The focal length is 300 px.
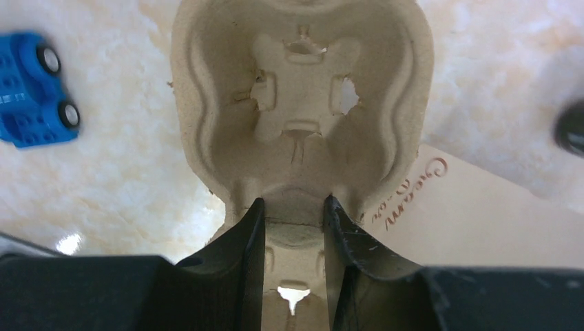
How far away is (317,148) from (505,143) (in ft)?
0.95

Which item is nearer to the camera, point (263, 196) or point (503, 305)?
point (503, 305)

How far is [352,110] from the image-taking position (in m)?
0.15

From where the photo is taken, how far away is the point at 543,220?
186 mm

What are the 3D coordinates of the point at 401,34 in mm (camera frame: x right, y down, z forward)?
(39, -49, 110)

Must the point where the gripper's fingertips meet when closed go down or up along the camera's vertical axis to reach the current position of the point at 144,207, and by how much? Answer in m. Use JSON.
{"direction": "down", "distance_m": 0.026}

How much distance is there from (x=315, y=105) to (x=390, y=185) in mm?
59

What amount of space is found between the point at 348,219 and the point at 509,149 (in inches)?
12.74

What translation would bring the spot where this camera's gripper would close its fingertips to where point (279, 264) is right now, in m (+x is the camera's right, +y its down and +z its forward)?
(-0.011, 0.045, 0.045)

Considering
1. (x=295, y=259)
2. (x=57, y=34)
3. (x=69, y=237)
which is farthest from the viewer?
(x=69, y=237)

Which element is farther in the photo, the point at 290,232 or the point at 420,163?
the point at 420,163

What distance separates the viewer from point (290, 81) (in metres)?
0.15

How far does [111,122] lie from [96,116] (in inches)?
0.60

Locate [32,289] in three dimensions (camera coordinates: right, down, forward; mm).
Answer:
(-28, 13, 31)

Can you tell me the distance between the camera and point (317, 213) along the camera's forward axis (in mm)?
142

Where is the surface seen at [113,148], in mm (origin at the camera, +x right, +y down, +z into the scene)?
(-183, -17, 296)

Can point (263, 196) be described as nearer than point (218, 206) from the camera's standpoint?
Yes

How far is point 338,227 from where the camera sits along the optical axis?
0.334ft

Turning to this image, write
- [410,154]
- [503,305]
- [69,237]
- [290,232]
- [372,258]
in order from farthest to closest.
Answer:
1. [69,237]
2. [290,232]
3. [410,154]
4. [372,258]
5. [503,305]

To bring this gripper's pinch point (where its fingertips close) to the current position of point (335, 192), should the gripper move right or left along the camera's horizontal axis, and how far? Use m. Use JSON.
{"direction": "right", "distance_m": 0.018}

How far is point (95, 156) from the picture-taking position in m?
0.30

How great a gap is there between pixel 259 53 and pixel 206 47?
3.2 cm

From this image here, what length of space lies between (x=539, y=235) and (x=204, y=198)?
285 mm

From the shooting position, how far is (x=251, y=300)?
83 mm

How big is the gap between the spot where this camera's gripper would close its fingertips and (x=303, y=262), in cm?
6.0

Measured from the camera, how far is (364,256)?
0.251 ft

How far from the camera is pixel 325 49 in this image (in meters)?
0.14
